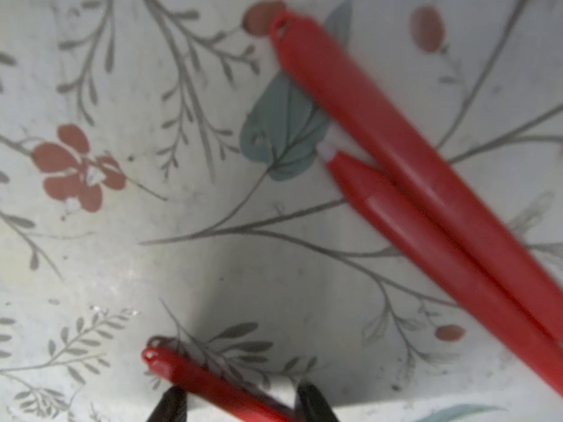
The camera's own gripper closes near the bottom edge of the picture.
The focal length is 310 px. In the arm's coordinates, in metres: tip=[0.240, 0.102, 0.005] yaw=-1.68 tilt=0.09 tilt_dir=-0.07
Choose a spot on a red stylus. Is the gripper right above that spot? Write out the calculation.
Red stylus: at (318, 64)
Where the gripper would land: (248, 404)
Gap right in the picture ≈ 0.012 m
Gap up in the picture ≈ 0.088 m
Picture right, in the arm's axes = (cos(yaw), sin(yaw)) = (cos(-1.68), sin(-1.68)) = (-0.109, -0.994)
Picture up, in the arm's axes = (-sin(yaw), cos(yaw)) = (0.994, -0.109)
Move = gap right · picture right + gap up · picture up = 0.012 · (-0.109, -0.994) + 0.088 · (0.994, -0.109) = (0.086, -0.022) m
Goal = tip + move = (0.240, 0.102) + (0.086, -0.022) = (0.326, 0.080) m
Length of the move = √(0.086² + (-0.022)²) = 0.089 m
Lined up (within 0.02 m)? 0.089 ≥ 0.02, so no
